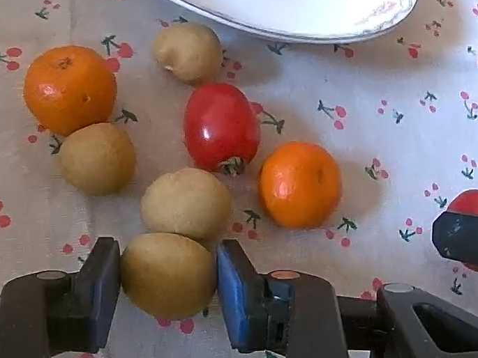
**Question:** If the wrist rolled 180 degrees so the camera is upside down, would the round red tomato at 221,125 show up to the right or left of the small orange fruit at 70,87?
(a) right
(b) left
**Answer:** (b)

**Question:** Dragging a cursor across the photo from the right edge to the left edge, which would it pass first, the small orange fruit at 70,87 or the round red tomato at 221,125?
(a) the round red tomato
(b) the small orange fruit
**Answer:** (a)

